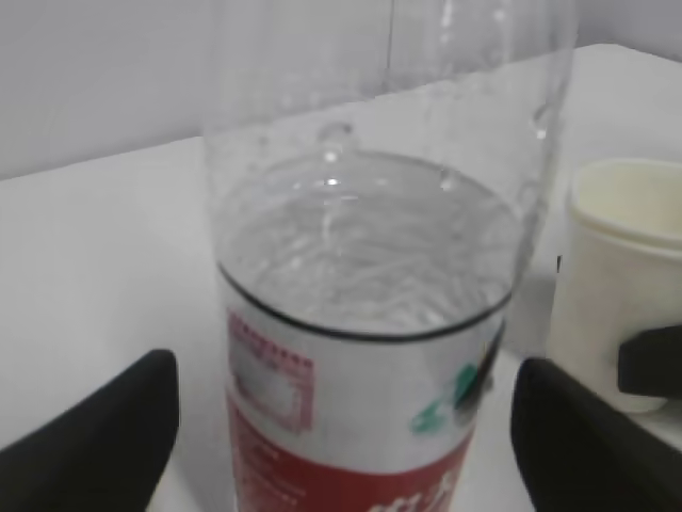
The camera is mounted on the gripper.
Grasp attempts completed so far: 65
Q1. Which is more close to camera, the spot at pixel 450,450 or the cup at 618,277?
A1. The spot at pixel 450,450.

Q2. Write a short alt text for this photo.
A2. A clear container with a red and white lower part stands near a white cup, with dark gripper fingertips at the edges.

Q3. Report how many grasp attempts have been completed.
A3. 65 grasp attempts

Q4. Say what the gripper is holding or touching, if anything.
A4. The gripper doesn't clearly hold anything, though its dark fingertips are on either side of a clear container.

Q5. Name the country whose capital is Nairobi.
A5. Nairobi is the capital of Kenya.

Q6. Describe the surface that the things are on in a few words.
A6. A plain white or pale grey surface

